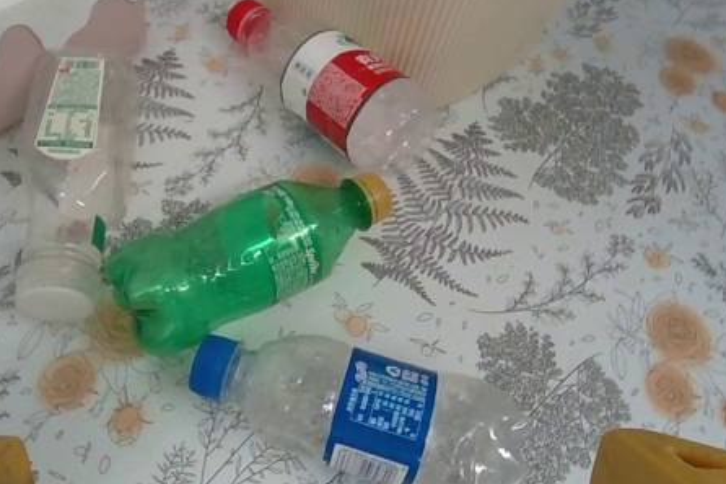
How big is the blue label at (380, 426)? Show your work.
Real size: about 5.3 cm
Opposite edges: (366, 478), (399, 362)
Apparent size = sqrt((399 - 366)^2 + (478 - 362)^2) = 121 px
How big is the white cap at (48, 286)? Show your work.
Real size: about 4.1 cm
Opposite edges: (17, 286), (103, 286)
Apparent size = 103 - 17 = 86 px
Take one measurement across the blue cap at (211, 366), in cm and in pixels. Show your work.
Real size: about 2.9 cm
Opposite edges: (202, 395), (221, 336)
Apparent size = sqrt((221 - 202)^2 + (395 - 336)^2) = 62 px
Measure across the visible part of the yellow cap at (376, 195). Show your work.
Real size: about 2.8 cm
Opposite edges: (366, 173), (386, 218)
Apparent size = sqrt((386 - 366)^2 + (218 - 173)^2) = 49 px
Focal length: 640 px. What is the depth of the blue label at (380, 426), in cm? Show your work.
Depth = focal length * real size / apparent size = 640 * 5.3 / 121 = 28.0 cm
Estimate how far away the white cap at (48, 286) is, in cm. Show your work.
Depth = focal length * real size / apparent size = 640 * 4.1 / 86 = 30.5 cm
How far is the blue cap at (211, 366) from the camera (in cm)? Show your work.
Depth = focal length * real size / apparent size = 640 * 2.9 / 62 = 29.9 cm
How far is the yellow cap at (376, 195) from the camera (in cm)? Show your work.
Depth = focal length * real size / apparent size = 640 * 2.8 / 49 = 36.6 cm
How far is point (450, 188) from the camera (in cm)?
43.1
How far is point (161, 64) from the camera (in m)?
0.468
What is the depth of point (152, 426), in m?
0.322
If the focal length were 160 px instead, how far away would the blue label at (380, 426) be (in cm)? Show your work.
Depth = focal length * real size / apparent size = 160 * 5.3 / 121 = 7.0 cm
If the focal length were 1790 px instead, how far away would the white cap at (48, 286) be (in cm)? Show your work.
Depth = focal length * real size / apparent size = 1790 * 4.1 / 86 = 85.3 cm
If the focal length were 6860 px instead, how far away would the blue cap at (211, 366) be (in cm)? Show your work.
Depth = focal length * real size / apparent size = 6860 * 2.9 / 62 = 320.9 cm
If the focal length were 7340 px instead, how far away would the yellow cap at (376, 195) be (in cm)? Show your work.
Depth = focal length * real size / apparent size = 7340 * 2.8 / 49 = 419.4 cm
